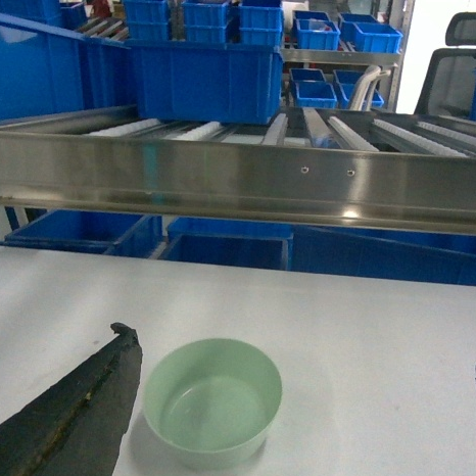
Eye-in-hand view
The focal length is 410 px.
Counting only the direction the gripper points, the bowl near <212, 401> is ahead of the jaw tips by 0.188 metres.
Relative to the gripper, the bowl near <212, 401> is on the left.
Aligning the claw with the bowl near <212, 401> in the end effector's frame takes 0.073 metres to the left and 0.248 metres down.
